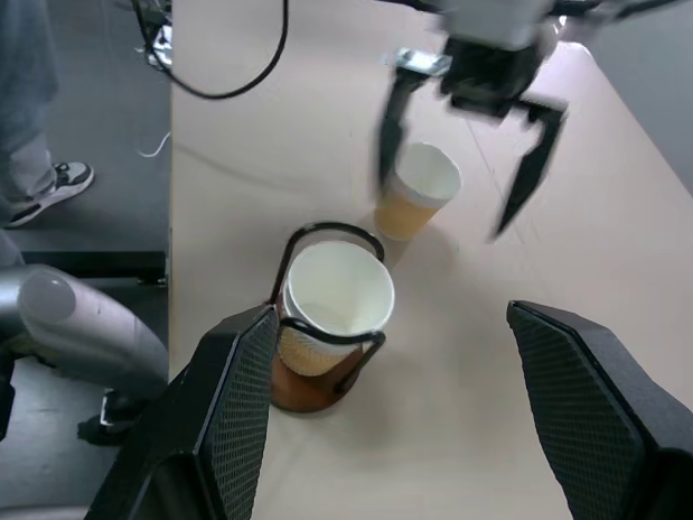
depth gap the point at <33, 172> vs the point at <382, 220>: 19.1 inches
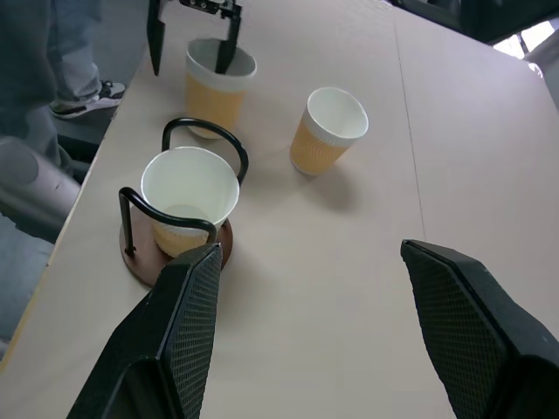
depth gap the point at <308, 278> vs the point at <479, 386>: 11.8 inches
